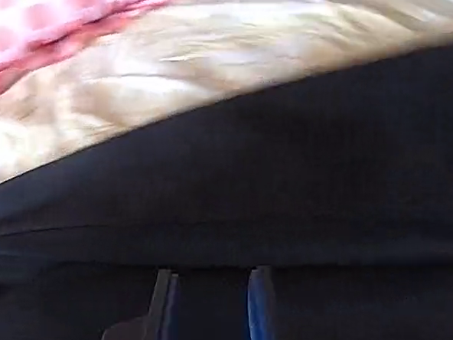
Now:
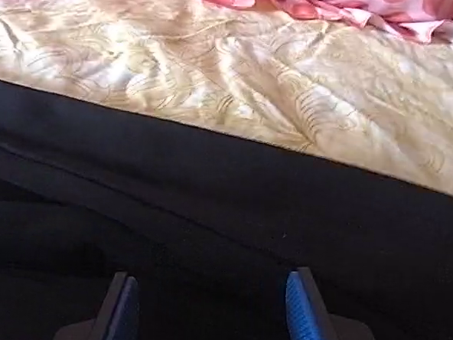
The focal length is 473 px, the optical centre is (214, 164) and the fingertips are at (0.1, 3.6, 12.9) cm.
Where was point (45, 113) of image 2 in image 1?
out of view
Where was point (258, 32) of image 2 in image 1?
[85, 65]
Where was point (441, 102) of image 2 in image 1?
[232, 21]
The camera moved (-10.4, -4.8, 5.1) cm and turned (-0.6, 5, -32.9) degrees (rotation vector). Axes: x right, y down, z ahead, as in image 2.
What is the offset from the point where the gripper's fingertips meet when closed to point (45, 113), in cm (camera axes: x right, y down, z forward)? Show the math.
Match in image 1: out of view, so can't triangulate
Depth ≈ 20.2 cm
Right of the camera ≈ -7.6 cm
Down from the camera ≈ -2.3 cm
Offset = (right, down, depth) - fingertips = (-7.6, -2.3, 20.2) - (0.1, 3.6, 12.9) = (-7.7, -5.9, 7.3) cm
Between the fingers? no
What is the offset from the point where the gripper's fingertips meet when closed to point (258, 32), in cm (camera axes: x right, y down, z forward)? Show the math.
Match in image 1: (85, 65)
Lens distortion: small
Without the rotation = (85, 65) rotated by (0.6, -5, 32.9) degrees = (120, -9)
Shift in x = 120 - 258 = -138 px
Pixels from centre = 120 - 214 = -94 px
Depth = (focal length × move right - pixels from centre × move ahead) / shift = (473 × (-10.4) - (-94) × 5.1) / (-138) = (-4919.2 - (-479.4)) / (-138) = -4439.8 / (-138) = 32.2 cm
Right of the camera ≈ 3.1 cm
Down from the camera ≈ -9.2 cm
Offset = (right, down, depth) - fingertips = (3.1, -9.2, 32.2) - (0.1, 3.6, 12.9) = (3.0, -12.8, 19.3) cm
Between the fingers? no
